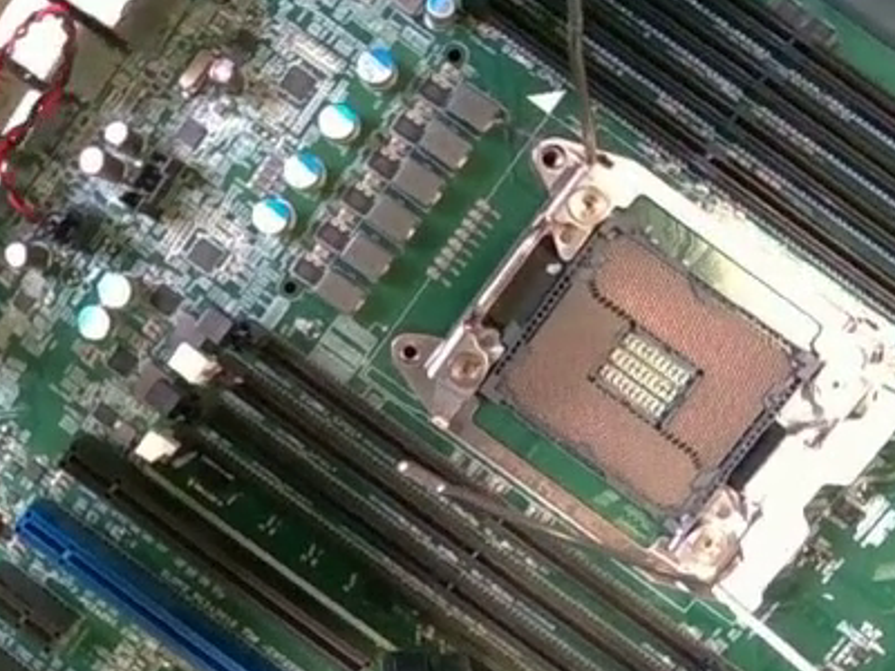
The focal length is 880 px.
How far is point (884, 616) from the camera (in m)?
0.207
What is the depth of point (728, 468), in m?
0.204
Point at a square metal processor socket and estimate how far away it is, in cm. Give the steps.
Location: (636, 367)
Edge pixels: (542, 302), (747, 446)
Size in the image = √((747 - 542)² + (446 - 302)²) = 251 px
True size ≈ 5.9 cm
Distance from the camera = focal length · true size / size in the image = 880 · 5.9 / 251 = 20.7 cm
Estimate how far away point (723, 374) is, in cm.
20.4
